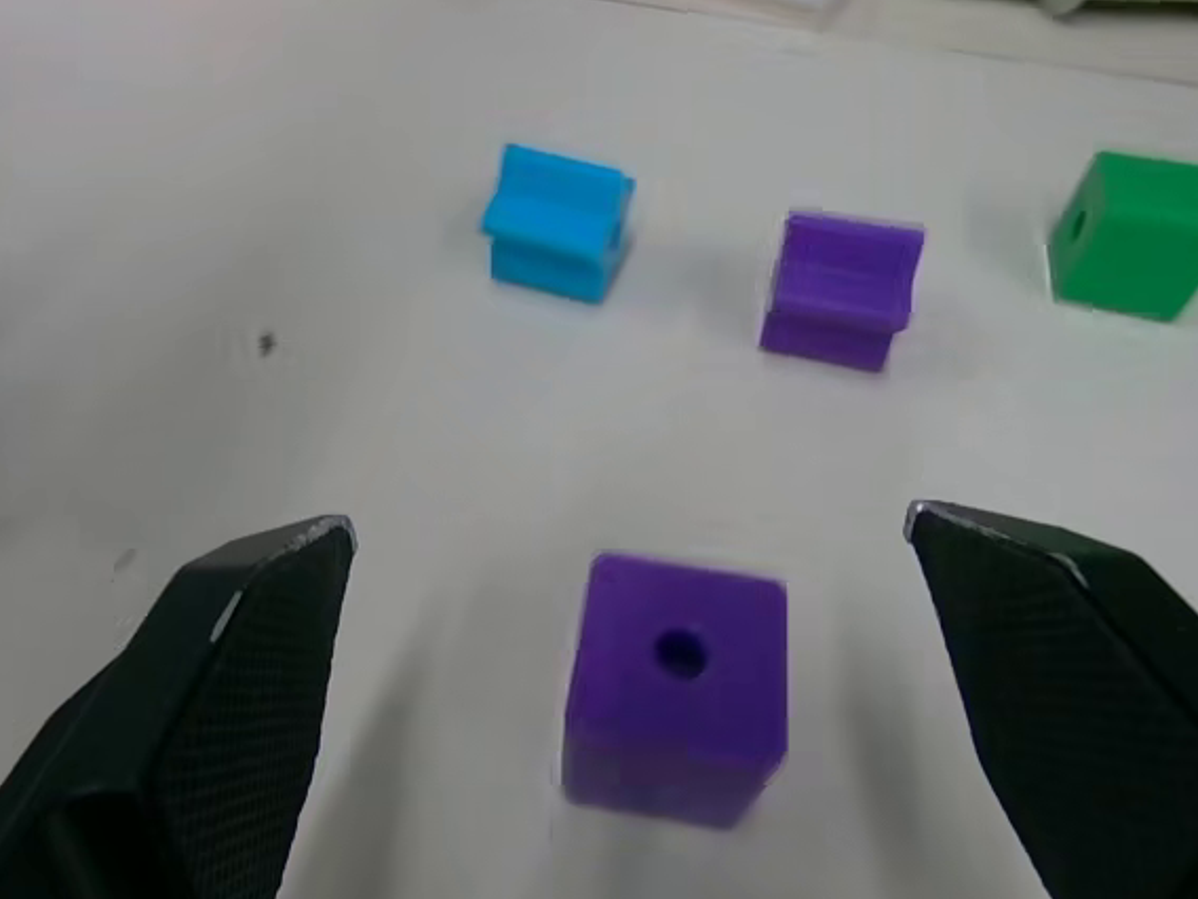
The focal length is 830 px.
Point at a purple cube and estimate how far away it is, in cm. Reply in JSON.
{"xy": [678, 686], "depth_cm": 10.8}
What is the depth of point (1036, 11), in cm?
33.8
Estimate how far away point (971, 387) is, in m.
0.186
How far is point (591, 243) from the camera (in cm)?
19.2
